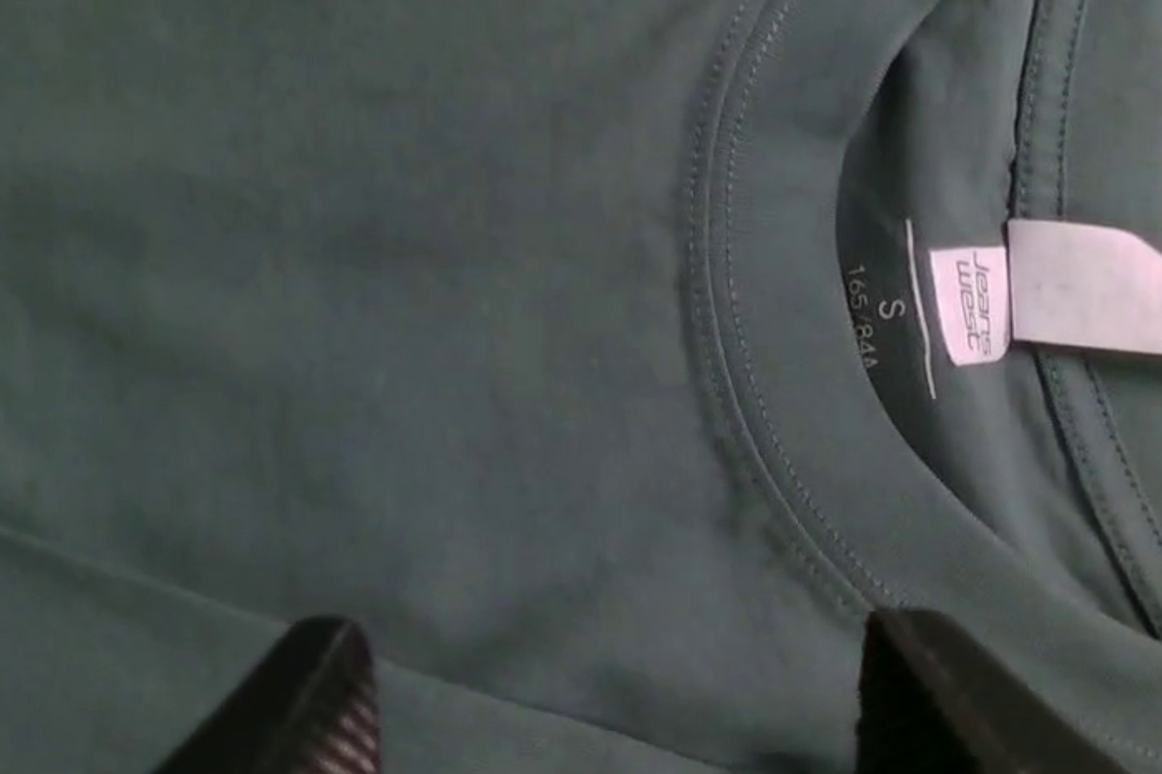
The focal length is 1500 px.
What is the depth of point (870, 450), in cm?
25.3
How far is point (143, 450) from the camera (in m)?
0.240
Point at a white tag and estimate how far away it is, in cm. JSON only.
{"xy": [1107, 299], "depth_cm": 26.0}
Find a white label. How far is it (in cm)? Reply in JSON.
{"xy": [966, 266], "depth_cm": 25.7}
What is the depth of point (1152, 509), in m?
0.265
